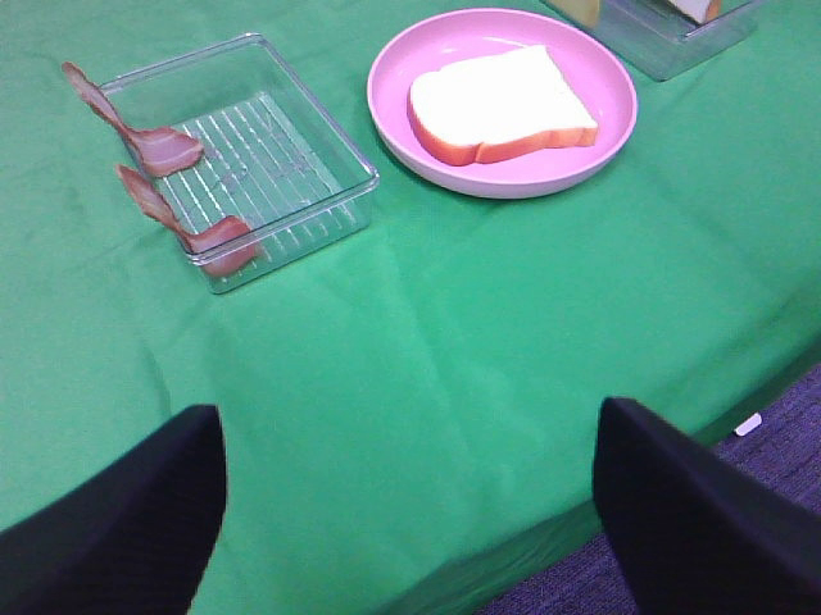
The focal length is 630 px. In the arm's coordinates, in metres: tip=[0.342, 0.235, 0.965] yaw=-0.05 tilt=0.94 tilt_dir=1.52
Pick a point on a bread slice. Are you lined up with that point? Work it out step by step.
Bread slice: pixel (506, 105)
Going straight down, the gripper lands at: (394, 601)
Gap right in the image: about 0.082 m
Gap up in the image: about 0.344 m
Image right, in the arm's axes = (cos(yaw), sin(yaw)) = (cos(-0.05), sin(-0.05)) = (0.999, -0.050)
Image up, in the arm's axes = (-sin(yaw), cos(yaw)) = (0.050, 0.999)
Move = gap right * image right + gap up * image up = 0.082 * (0.999, -0.050) + 0.344 * (0.050, 0.999) = (0.099, 0.340) m
Goal = tip + move = (0.342, 0.235) + (0.099, 0.340) = (0.441, 0.575) m
Distance to move = sqrt(0.099^2 + 0.340^2) = 0.354 m
Lined up (within 0.02 m)? 0.354 >= 0.02, so no
